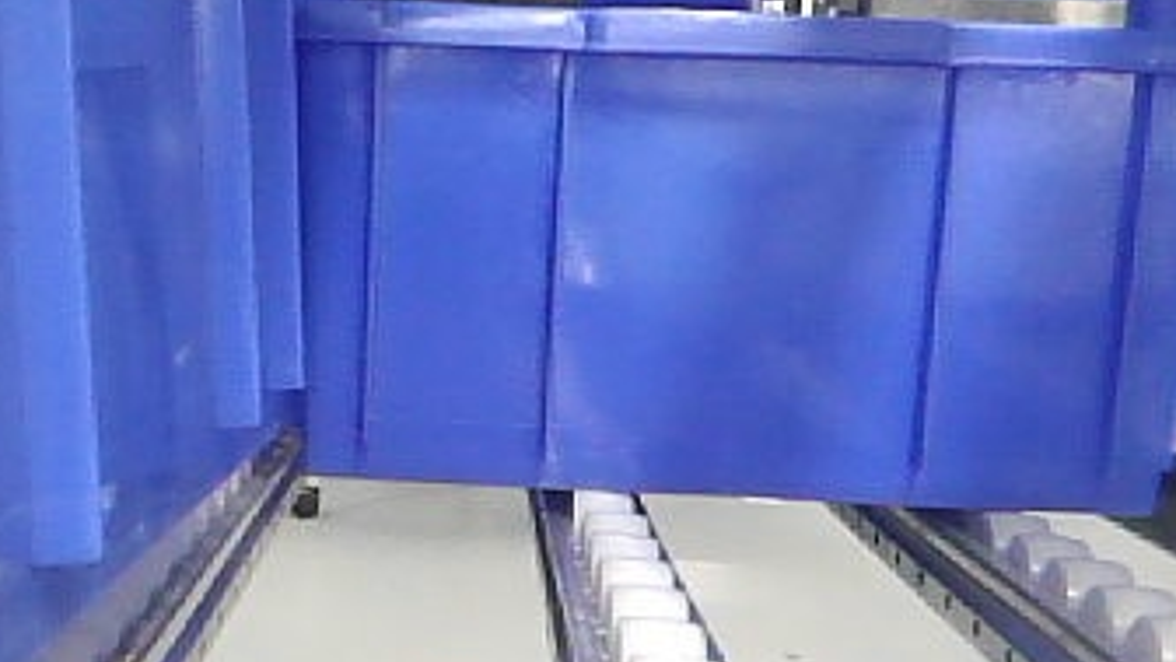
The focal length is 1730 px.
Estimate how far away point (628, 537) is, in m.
0.699
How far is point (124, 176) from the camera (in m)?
0.374
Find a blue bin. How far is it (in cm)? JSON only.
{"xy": [869, 260], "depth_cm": 61.9}
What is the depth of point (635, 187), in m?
0.615
